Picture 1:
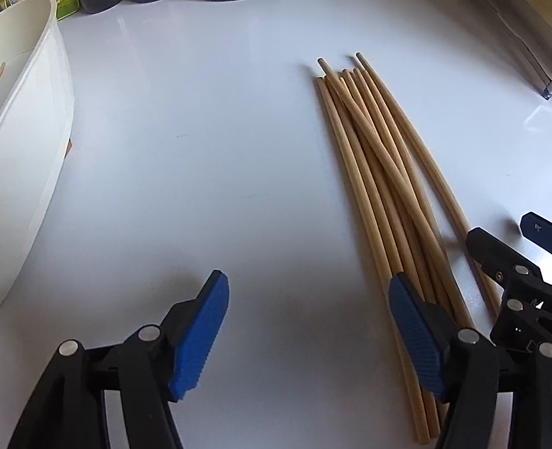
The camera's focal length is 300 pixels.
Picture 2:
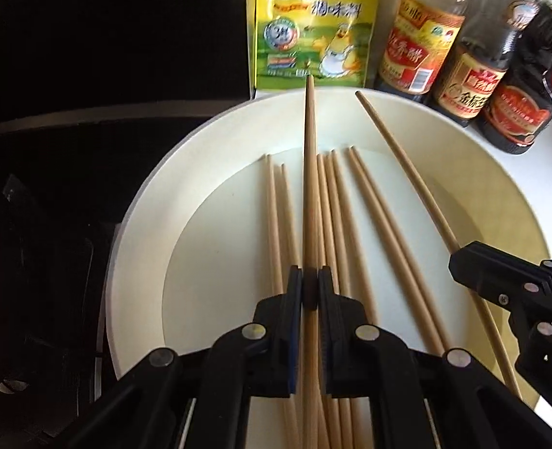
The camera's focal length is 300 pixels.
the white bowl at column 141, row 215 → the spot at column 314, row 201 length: 0.10 m.
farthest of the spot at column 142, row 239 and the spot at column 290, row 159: The spot at column 290, row 159.
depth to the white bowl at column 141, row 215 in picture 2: 0.16 m.
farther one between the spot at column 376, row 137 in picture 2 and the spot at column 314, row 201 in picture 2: The spot at column 376, row 137 in picture 2.
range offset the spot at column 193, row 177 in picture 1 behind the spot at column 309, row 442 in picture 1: 0.05 m.
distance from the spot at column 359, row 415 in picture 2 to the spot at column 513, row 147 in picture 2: 0.34 m.
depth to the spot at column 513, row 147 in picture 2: 0.27 m.
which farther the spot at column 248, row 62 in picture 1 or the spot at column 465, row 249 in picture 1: The spot at column 248, row 62 in picture 1.
